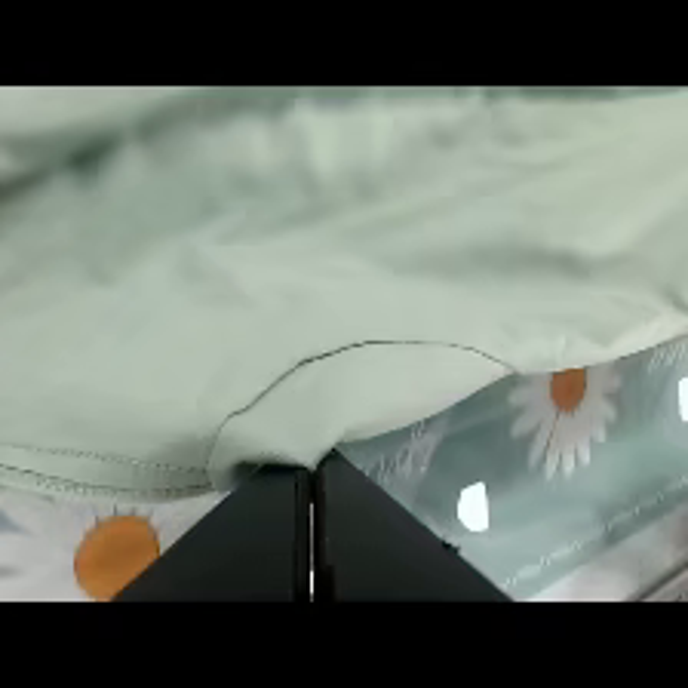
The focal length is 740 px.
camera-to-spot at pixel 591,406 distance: 51.2cm
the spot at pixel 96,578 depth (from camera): 32.2cm
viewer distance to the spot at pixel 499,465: 46.6cm
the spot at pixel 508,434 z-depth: 46.7cm
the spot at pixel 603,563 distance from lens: 54.1cm
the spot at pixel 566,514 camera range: 51.0cm
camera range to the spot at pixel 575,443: 50.8cm
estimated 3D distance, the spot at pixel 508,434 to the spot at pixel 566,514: 9.0cm
